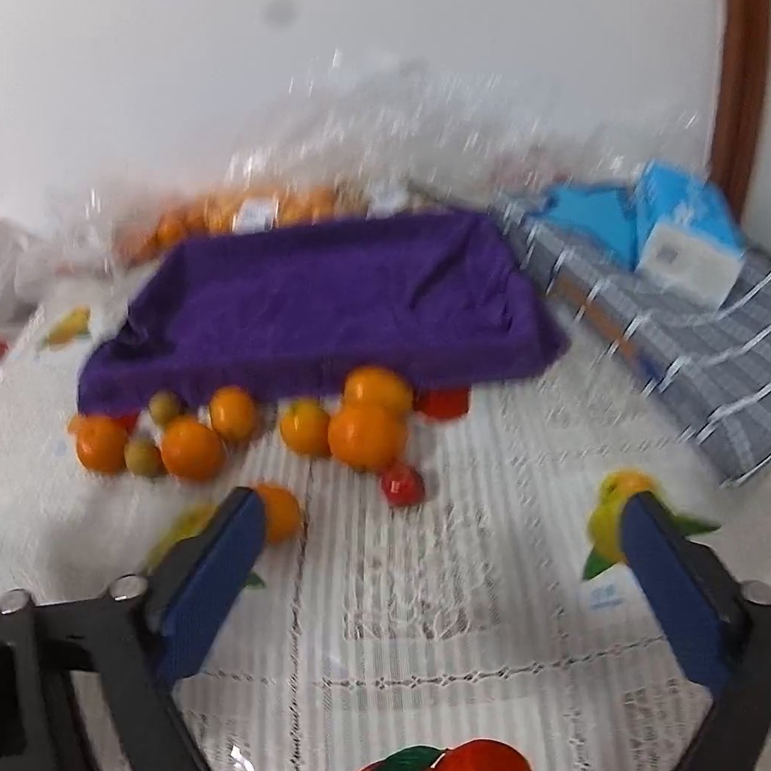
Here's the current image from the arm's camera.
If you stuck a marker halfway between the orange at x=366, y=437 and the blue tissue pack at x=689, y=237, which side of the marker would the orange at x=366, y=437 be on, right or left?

left

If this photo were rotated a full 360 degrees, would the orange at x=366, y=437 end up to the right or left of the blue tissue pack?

left

